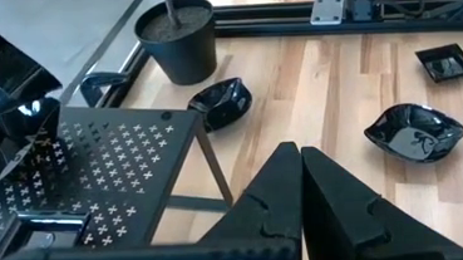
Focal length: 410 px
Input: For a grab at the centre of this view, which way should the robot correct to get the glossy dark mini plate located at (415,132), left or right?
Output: right
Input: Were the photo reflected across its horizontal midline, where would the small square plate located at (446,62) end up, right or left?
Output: right
